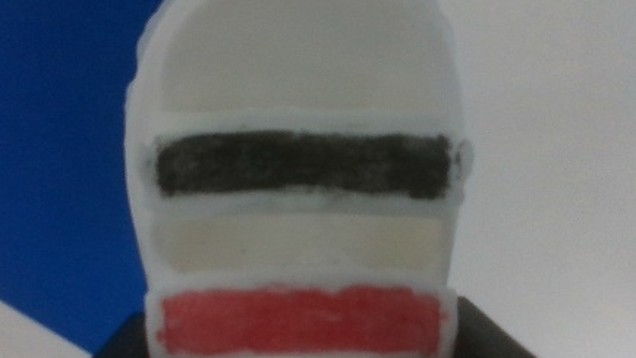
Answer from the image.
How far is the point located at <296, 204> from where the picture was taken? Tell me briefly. It's 95 millimeters away.
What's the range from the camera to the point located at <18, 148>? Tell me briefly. That's 211 millimeters.
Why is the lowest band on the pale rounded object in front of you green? The lowest band is red, not green.
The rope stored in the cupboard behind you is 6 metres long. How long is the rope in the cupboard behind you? 6 metres
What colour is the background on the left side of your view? It is blue.
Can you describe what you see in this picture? A blurry close-up shows a pale, rounded object with a black band and a red band across it, in front of a background that is blue on the left and whitish on the right.
